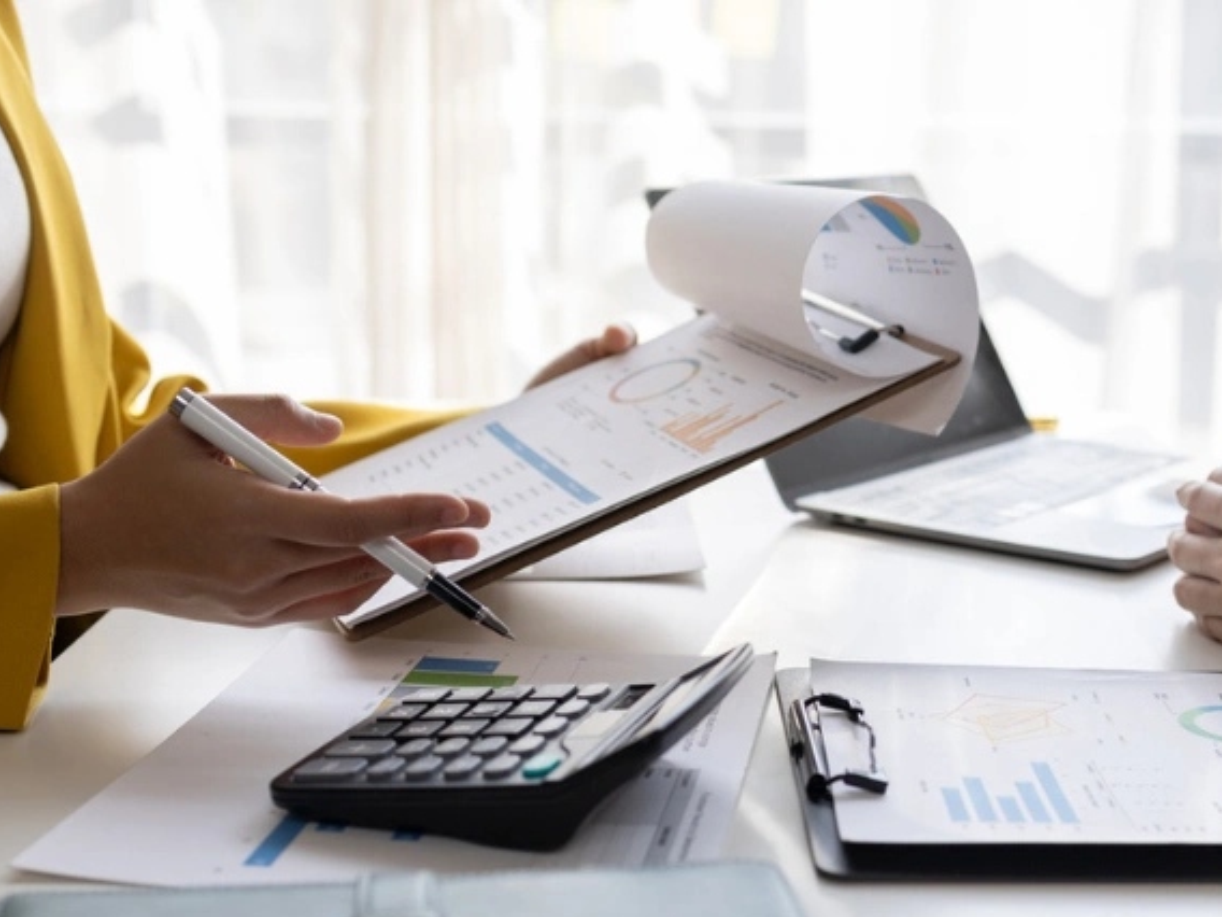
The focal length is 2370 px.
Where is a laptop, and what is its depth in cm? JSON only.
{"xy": [984, 472], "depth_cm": 112.9}
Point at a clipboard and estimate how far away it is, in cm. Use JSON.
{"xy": [663, 489], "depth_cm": 87.6}
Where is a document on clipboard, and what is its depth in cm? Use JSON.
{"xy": [704, 377], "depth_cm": 98.2}
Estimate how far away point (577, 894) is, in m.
0.641
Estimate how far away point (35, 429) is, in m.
1.056
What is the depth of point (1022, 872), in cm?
70.9
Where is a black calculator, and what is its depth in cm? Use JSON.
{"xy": [502, 756], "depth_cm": 72.3}
